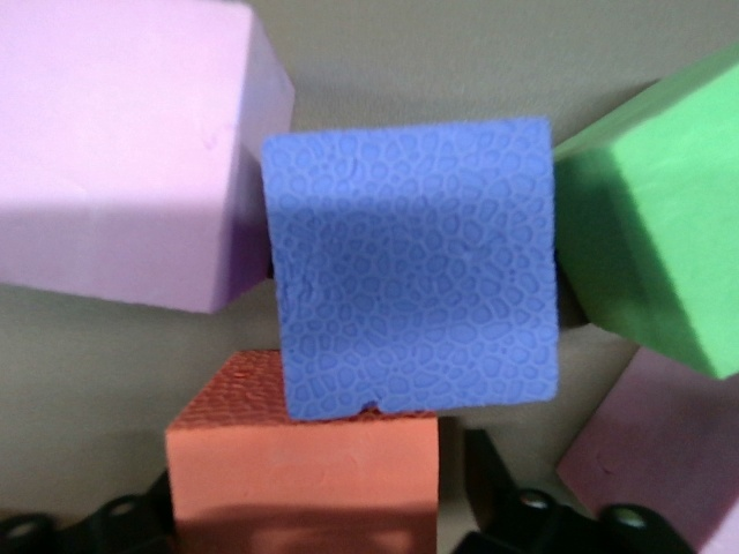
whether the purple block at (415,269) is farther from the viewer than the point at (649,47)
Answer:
no
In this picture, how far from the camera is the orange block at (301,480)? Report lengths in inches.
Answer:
3.8 in
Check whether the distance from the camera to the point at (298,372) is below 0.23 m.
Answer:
yes
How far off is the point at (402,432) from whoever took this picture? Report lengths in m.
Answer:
0.096 m
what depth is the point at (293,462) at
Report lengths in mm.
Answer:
97 mm
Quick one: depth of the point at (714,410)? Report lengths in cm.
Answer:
11.6 cm
